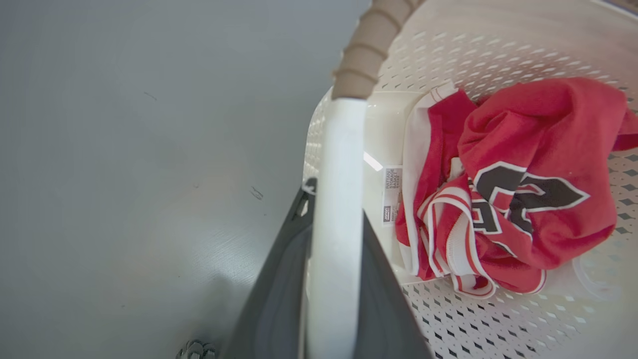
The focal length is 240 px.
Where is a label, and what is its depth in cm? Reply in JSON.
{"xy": [393, 171], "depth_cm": 20.2}
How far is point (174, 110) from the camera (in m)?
0.185
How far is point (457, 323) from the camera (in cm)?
18.3
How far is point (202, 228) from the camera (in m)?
0.199
